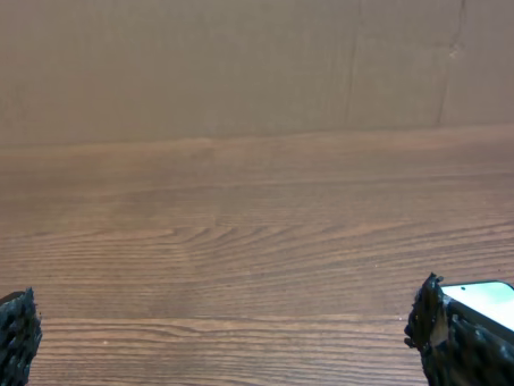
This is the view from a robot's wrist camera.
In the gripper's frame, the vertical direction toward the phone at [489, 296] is down.
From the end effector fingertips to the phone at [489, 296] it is 0.29 m.
